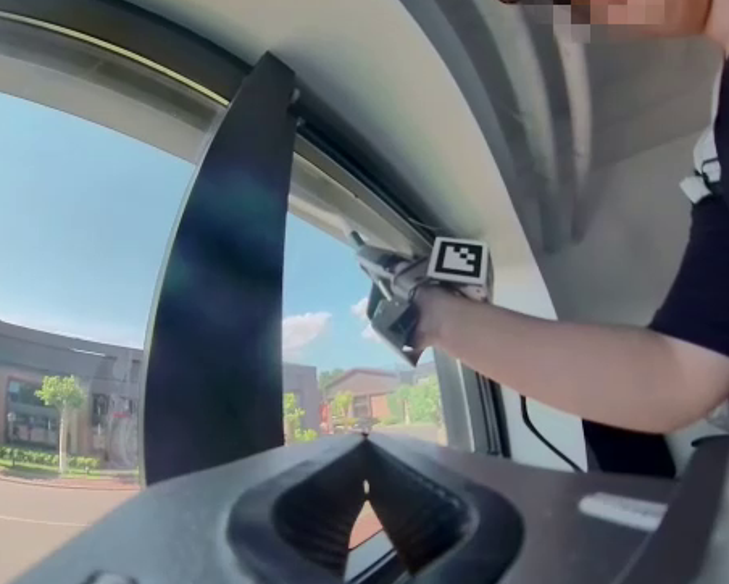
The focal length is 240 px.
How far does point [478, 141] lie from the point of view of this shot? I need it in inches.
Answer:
Maybe 23.0in.
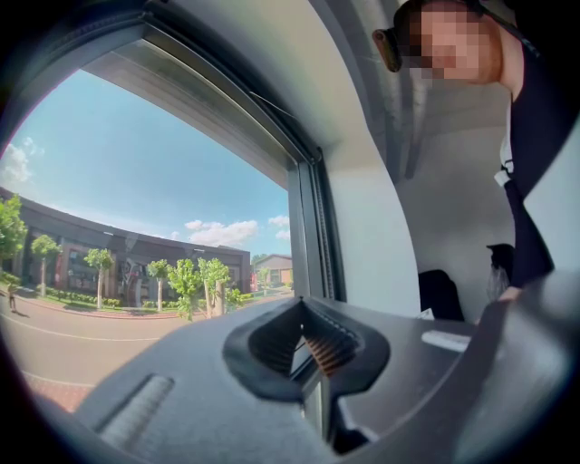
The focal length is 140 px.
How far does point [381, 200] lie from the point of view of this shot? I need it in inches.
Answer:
Maybe 16.9in.
